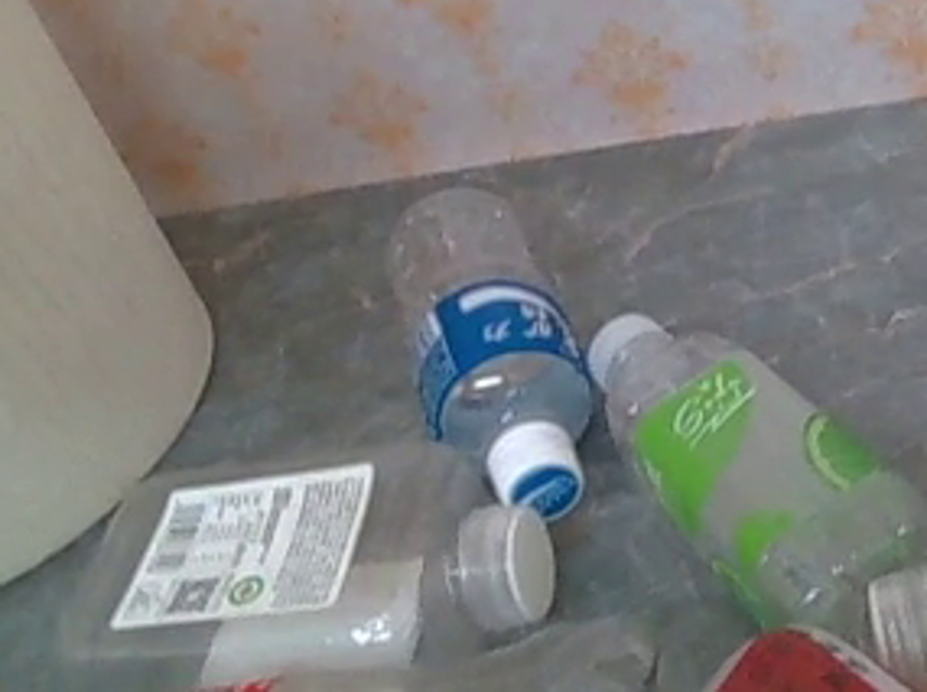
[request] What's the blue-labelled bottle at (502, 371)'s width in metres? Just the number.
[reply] 0.059
